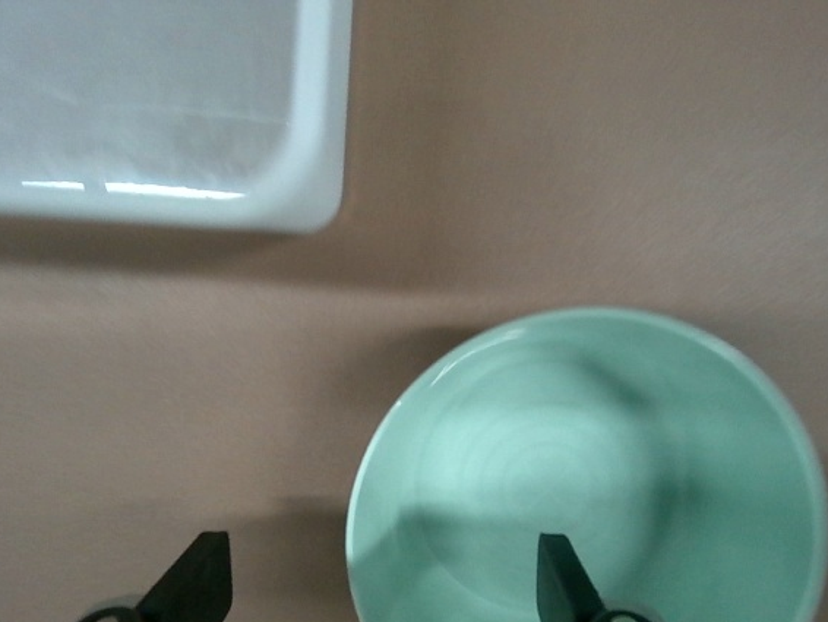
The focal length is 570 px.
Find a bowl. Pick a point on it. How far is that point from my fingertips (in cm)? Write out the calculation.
Where the fingertips would meet: at (383, 572), depth ≈ 16.4 cm
Bowl: at (590, 485), depth ≈ 18.8 cm
Ahead = object depth - fingertip depth = 18.8 - 16.4 = 2.4 cm
Right of the fingertips ≈ 6.7 cm
Down from the fingertips ≈ -2.0 cm
Total distance = √(ahead² + right² + down²) = √(2.4² + 6.7² + (-2.0)²) = 7.4 cm
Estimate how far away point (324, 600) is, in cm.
19.1
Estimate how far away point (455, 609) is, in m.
0.184
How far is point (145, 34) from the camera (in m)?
0.168
